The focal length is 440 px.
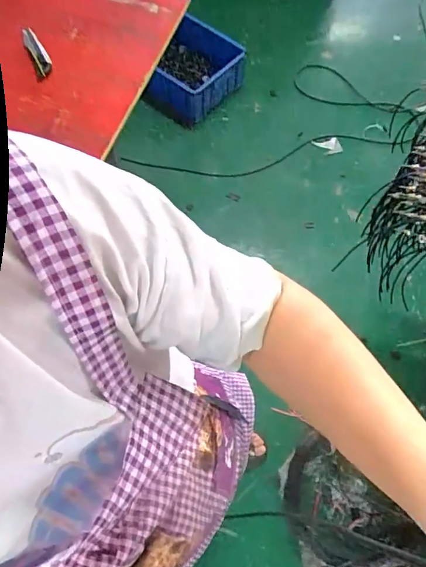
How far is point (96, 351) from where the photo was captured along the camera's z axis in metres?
0.260

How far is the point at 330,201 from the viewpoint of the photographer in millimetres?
1711

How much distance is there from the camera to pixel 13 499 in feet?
0.814

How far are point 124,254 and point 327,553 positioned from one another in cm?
132.1

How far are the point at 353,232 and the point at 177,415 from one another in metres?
1.463

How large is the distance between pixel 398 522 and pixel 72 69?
146.6 cm

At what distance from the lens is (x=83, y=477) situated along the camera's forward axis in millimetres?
284

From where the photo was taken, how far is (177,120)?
1.855 m

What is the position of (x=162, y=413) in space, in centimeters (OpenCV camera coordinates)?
(-3.5, 9.1, 30.9)

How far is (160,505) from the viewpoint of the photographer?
1.226ft

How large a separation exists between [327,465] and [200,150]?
1268mm

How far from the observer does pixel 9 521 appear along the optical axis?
0.248 metres

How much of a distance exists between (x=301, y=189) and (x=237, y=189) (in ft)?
0.869

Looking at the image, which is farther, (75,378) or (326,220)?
(326,220)

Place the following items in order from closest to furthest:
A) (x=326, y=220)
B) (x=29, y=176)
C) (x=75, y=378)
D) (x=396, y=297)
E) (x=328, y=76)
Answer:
(x=29, y=176) < (x=75, y=378) < (x=396, y=297) < (x=326, y=220) < (x=328, y=76)

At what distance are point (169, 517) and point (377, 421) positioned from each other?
297mm

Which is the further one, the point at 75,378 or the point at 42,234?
the point at 75,378

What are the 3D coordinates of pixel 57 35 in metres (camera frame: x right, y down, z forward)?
(-0.366, -0.583, 1.043)

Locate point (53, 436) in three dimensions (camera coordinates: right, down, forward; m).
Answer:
(-0.091, 0.087, 0.253)

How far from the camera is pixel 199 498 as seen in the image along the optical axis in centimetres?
49.7

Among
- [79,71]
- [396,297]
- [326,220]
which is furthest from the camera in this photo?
[326,220]

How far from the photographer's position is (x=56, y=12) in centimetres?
105.1

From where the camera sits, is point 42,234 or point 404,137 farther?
point 404,137
